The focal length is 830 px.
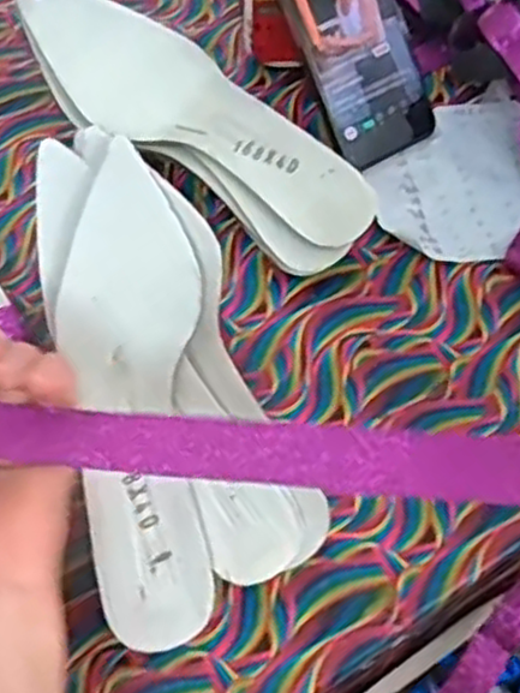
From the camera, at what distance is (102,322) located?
0.458m

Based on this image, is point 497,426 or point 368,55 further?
point 368,55

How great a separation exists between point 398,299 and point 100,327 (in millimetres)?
181

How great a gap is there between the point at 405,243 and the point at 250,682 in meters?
0.270

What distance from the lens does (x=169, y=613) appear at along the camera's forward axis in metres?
0.399

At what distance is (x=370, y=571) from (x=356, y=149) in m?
0.275

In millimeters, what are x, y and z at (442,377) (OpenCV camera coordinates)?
(106, 18, 482)

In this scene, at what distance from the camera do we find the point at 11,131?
1.874 feet

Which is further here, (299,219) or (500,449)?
(299,219)

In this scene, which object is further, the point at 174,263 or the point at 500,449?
the point at 174,263

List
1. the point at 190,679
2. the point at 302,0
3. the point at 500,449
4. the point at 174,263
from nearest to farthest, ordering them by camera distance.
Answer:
the point at 500,449, the point at 190,679, the point at 174,263, the point at 302,0

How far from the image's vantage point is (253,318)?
1.649ft

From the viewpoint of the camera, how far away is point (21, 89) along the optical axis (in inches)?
23.46

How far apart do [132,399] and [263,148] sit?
6.97 inches

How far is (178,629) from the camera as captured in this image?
0.397 m

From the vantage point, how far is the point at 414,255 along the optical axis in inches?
20.48

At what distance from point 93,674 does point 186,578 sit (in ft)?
0.219

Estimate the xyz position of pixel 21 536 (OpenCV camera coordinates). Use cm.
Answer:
(-8.5, 6.7, 29.9)

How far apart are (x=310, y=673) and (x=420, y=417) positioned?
14.7 centimetres

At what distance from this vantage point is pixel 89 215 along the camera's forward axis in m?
0.459

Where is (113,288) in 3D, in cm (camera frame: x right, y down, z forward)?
(-8.1, -3.2, 45.8)

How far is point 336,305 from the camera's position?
506 mm

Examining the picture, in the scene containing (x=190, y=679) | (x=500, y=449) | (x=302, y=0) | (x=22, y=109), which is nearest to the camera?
(x=500, y=449)
